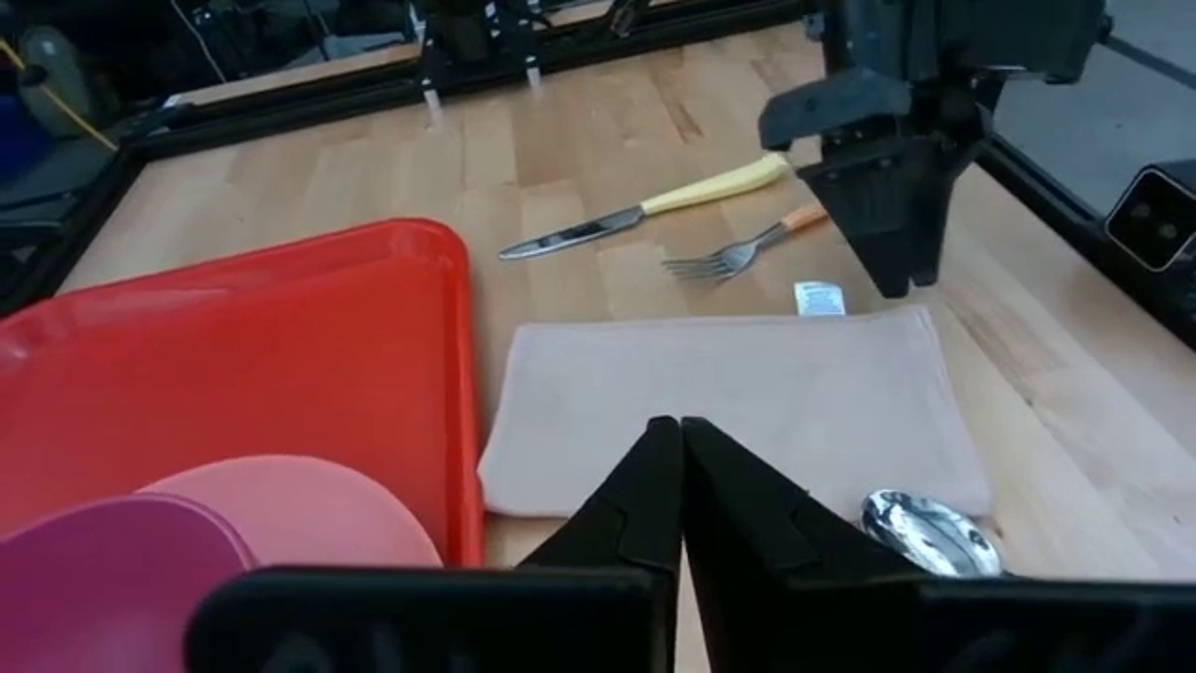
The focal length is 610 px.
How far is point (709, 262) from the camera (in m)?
0.395
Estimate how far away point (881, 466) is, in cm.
27.8
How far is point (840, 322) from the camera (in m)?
0.345
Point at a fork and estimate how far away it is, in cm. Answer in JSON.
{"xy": [720, 264], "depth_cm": 39.1}
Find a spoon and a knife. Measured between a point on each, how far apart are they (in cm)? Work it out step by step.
Spoon: pixel (907, 522), depth ≈ 24.9 cm
Knife: pixel (767, 169), depth ≈ 43.8 cm
Gap across the image ≈ 20.0 cm
Depth gap = 43.8 - 24.9 = 18.9 cm
Total distance = √(gap across the image² + depth gap²) = √(20.0² + 18.9²) = 27.5 cm
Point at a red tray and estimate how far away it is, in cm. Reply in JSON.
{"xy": [288, 348], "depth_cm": 39.3}
